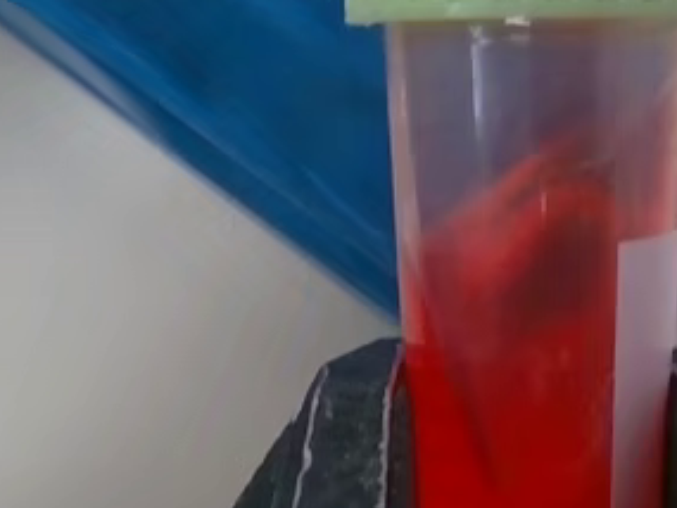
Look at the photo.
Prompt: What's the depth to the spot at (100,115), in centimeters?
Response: 26.0 cm

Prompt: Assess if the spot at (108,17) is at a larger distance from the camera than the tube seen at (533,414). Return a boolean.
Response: true

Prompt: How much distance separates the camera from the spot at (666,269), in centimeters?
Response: 8.0 cm

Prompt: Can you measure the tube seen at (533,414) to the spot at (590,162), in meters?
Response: 0.022 m

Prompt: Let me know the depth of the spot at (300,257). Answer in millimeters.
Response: 232 mm

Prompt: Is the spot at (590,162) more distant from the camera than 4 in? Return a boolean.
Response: false

